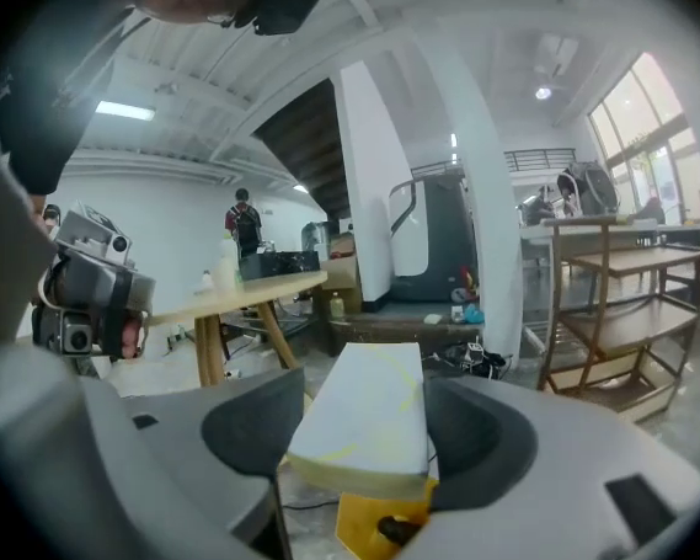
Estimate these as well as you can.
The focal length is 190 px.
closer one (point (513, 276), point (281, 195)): point (513, 276)
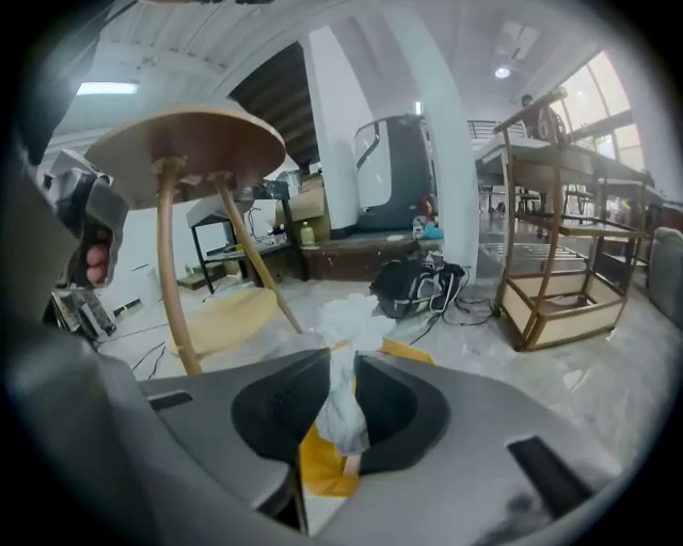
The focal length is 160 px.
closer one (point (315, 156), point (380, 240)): point (380, 240)
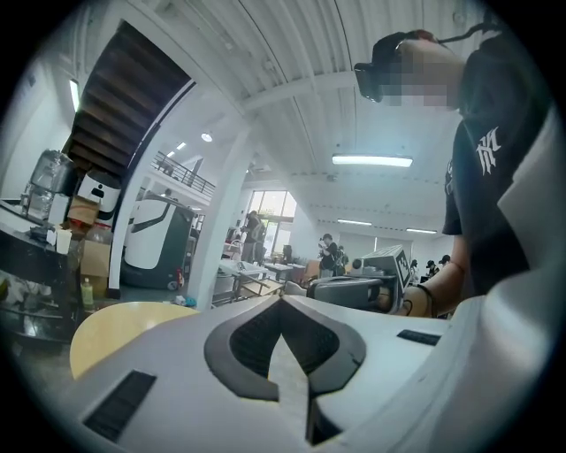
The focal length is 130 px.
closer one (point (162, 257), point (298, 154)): point (162, 257)
